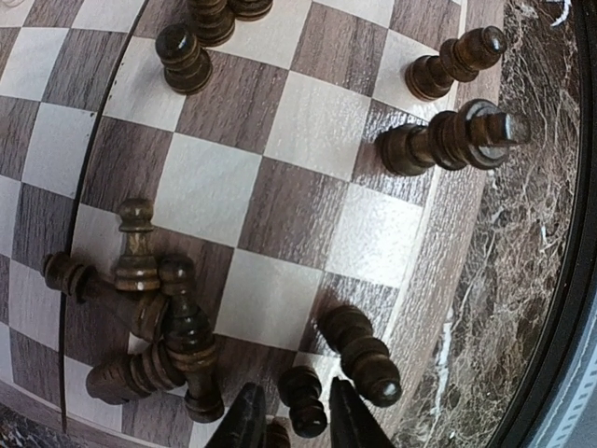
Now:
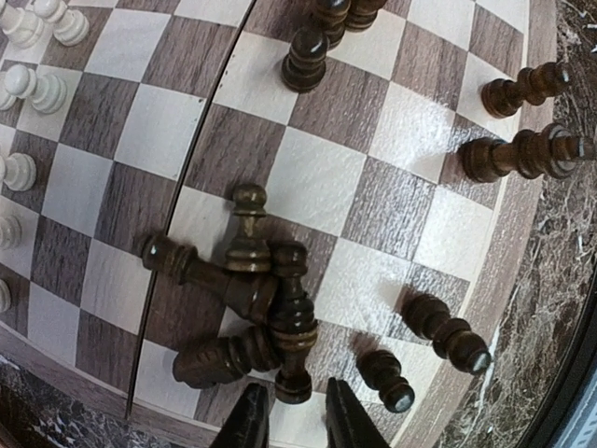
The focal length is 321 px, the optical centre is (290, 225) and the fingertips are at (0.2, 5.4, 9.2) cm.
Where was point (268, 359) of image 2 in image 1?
[166, 379]
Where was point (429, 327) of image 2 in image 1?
[342, 344]
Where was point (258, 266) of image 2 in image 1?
[146, 284]
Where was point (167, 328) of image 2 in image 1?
[82, 344]
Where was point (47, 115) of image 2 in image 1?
out of view
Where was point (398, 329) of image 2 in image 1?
[316, 344]
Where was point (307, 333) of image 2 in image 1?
[202, 352]
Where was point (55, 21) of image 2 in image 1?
out of view
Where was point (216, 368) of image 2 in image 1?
[120, 386]
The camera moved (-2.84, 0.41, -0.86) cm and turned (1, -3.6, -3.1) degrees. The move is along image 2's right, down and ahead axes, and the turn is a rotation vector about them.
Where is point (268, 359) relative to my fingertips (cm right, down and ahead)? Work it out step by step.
In image 1: (166, 379)
Lens distortion: too large to triangulate
Estimated depth ≈ 9.7 cm
Right of the camera ≈ -0.7 cm
Down from the camera ≈ 4.3 cm
Offset = (right, down, depth) − fingertips = (-0.7, 4.3, 9.7) − (0.2, 5.4, 9.2) = (-0.9, -1.1, 0.5) cm
Between the fingers? maybe
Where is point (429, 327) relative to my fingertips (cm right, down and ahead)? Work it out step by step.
In image 1: (342, 344)
Lens distortion: too large to triangulate
Estimated depth ≈ 10.0 cm
Right of the camera ≈ 4.8 cm
Down from the camera ≈ 3.5 cm
Offset = (right, down, depth) − fingertips = (4.8, 3.5, 10.0) − (0.2, 5.4, 9.2) = (4.6, -1.9, 0.8) cm
Between the fingers? maybe
